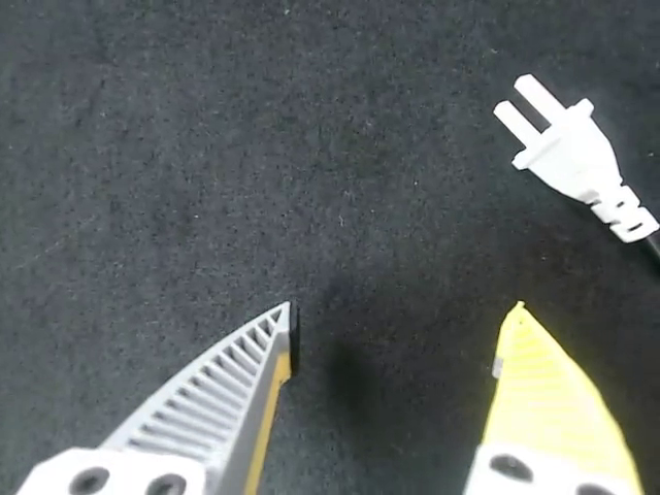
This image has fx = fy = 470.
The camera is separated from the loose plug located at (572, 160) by 0.12 metres.
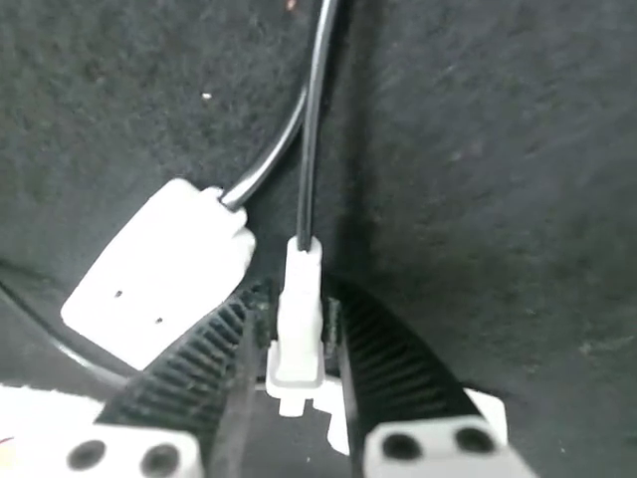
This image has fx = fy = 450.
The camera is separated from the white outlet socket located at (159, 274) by 0.11 metres.
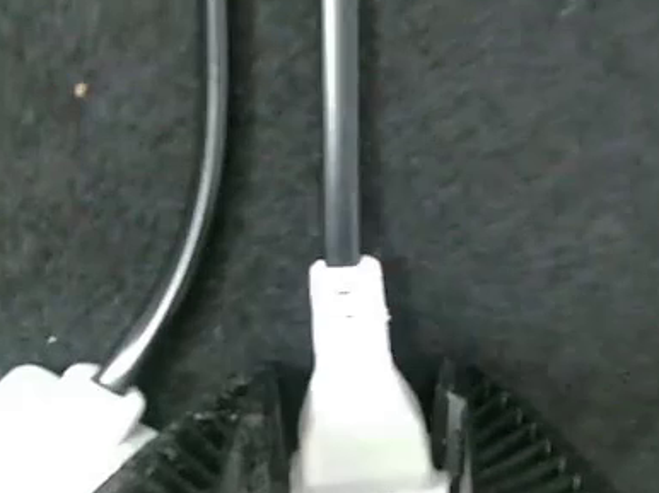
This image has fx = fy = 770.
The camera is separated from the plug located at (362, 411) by 0.11 metres.
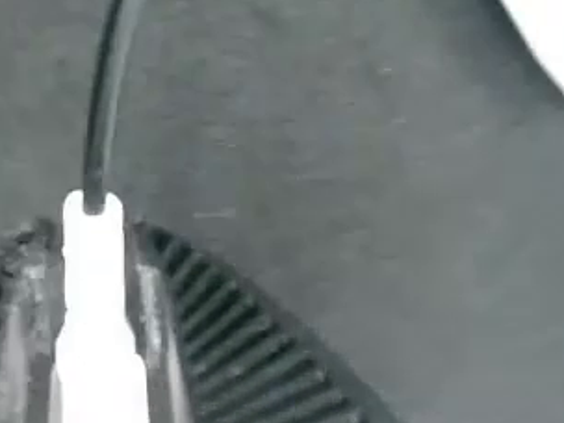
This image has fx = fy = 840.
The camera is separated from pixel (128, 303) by 0.12 metres.
